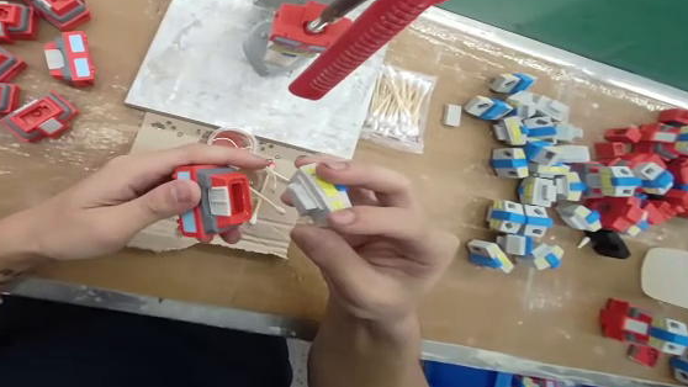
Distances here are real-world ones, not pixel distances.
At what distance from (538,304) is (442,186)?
0.180m

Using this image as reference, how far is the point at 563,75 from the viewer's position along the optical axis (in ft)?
1.614

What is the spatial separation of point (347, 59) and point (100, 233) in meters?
0.160

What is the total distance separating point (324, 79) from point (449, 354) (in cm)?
38.5

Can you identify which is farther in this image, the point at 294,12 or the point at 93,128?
the point at 93,128

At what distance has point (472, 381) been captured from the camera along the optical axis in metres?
0.685

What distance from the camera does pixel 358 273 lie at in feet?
0.706

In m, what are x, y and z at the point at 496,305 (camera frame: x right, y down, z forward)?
(0.130, 0.133, 0.471)

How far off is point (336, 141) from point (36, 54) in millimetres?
264

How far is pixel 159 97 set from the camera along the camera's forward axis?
0.260 meters

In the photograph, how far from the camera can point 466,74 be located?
427 mm

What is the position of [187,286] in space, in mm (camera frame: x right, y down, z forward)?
(-124, 100, 312)

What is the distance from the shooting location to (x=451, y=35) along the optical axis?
1.367 feet

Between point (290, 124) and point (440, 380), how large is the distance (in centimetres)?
60.1

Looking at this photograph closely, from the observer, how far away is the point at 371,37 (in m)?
0.161

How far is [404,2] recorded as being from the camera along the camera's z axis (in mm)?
146

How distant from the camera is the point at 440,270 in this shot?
234mm

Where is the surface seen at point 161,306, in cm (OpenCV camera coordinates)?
(-14.3, 12.2, 30.8)

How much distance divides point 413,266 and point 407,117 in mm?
205
